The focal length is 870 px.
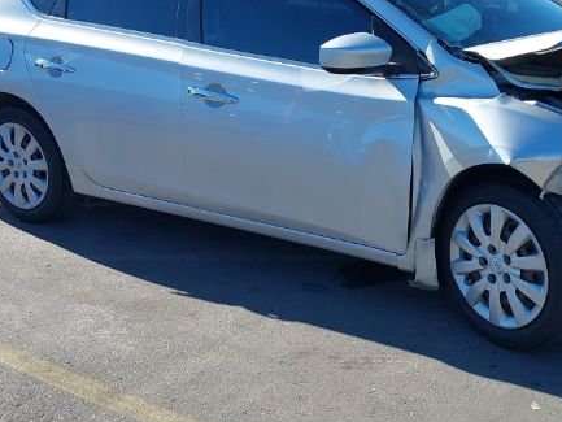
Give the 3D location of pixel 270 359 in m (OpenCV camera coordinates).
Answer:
(-0.04, 0.63, 3.75)

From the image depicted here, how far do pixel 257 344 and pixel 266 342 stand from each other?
0.15 ft

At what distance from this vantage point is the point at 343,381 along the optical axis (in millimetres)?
3549

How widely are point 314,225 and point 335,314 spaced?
433 millimetres

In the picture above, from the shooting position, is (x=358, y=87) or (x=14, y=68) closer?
(x=358, y=87)

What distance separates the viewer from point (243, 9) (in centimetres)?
431

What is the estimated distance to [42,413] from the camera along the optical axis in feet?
11.3

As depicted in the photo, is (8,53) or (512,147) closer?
(512,147)

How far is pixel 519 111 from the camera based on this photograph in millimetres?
3461

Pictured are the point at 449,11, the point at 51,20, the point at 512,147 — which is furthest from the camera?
the point at 51,20

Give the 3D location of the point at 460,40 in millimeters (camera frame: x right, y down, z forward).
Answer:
(816, -775, 3880)

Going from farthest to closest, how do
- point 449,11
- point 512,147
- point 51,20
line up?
point 51,20, point 449,11, point 512,147

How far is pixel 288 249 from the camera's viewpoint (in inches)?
193

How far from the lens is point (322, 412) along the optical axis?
334 centimetres

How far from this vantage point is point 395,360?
368 centimetres

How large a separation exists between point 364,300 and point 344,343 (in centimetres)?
44

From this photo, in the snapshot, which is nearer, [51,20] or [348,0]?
[348,0]

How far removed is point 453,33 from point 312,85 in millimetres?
694

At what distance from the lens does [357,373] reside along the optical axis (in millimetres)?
3603

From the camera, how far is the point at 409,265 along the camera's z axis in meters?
3.88

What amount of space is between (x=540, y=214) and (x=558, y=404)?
73 centimetres

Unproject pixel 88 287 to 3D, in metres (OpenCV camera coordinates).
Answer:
(-0.98, 0.39, 4.58)

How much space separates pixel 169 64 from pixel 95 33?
655 millimetres
